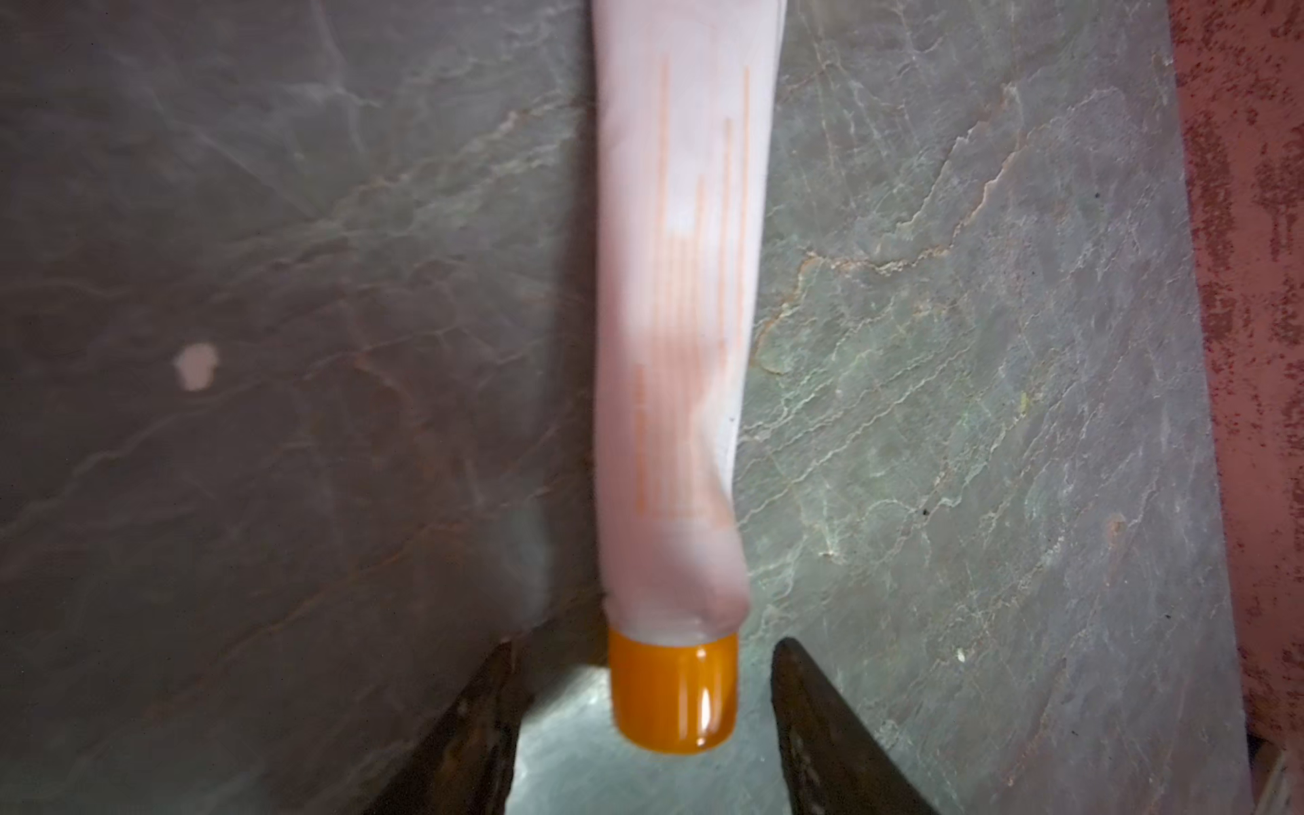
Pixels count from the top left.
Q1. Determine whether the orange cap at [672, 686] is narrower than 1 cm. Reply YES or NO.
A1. NO

